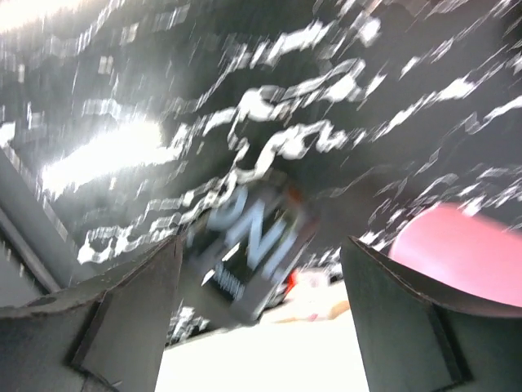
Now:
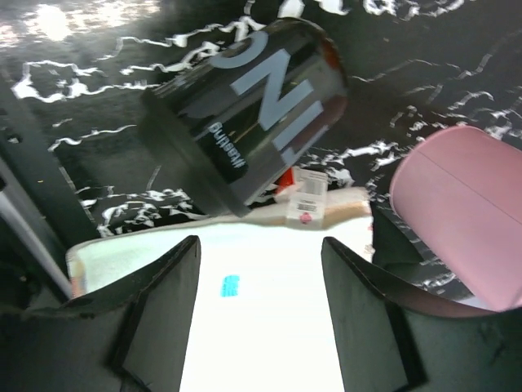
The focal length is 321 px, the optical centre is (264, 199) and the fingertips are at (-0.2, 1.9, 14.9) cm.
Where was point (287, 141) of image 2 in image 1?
[275, 265]
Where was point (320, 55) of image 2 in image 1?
[286, 198]
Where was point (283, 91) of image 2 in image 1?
[264, 230]
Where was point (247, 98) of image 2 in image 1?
[238, 243]
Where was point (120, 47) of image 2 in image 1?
[147, 209]
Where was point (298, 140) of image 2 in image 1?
[284, 262]
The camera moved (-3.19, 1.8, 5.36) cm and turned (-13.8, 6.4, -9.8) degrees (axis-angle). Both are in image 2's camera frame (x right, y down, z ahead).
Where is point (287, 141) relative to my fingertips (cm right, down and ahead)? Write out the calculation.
In image 1: (275, 265)
Lens distortion: small
Corrected for the turn = (275, 265) rotated by (13.8, -6.4, 9.8) degrees = (235, 185)
Disparity in x = 235 - 287 = -52 px
Pixels from centre = 235 - 264 = -29 px
Depth = (focal length * move right - pixels from centre * move ahead) / disparity = (321 * (-3.19) - (-29) * 5.36) / (-52) = (-1023.99 - (-155.44)) / (-52) = -868.55 / (-52) = 16.7 cm
Right of the camera = (x - centre x) * depth / focal length = (287 - 264) * 16.7 / 321 = 1.2 cm
Down from the camera = (y - centre y) * depth / focal length = (141 - 199) * 16.7 / 321 = -3.0 cm
Offset = (right, down, depth) - fingertips = (1.2, -3.0, 16.7) - (-0.2, 1.9, 14.9) = (1.4, -4.9, 1.8) cm
Between the fingers? no
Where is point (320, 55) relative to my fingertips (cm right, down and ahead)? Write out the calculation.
In image 1: (286, 198)
Lens distortion: small
Corrected for the turn = (286, 198) rotated by (13.8, -6.4, 9.8) degrees = (257, 120)
Disparity in y = 120 - 55 = 65 px
Pixels from centre = 120 - 199 = -79 px
Depth = (focal length * move down - pixels from centre * move ahead) / disparity = (321 * 1.8 - (-79) * 5.36) / 65 = (577.8 - (-423.44)) / 65 = 1001.24 / 65 = 15.4 cm
Right of the camera = (x - centre x) * depth / focal length = (320 - 264) * 15.4 / 321 = 2.7 cm
Down from the camera = (y - centre y) * depth / focal length = (55 - 199) * 15.4 / 321 = -6.9 cm
Offset = (right, down, depth) - fingertips = (2.7, -6.9, 15.4) - (-0.2, 1.9, 14.9) = (2.9, -8.8, 0.5) cm
Between the fingers? no
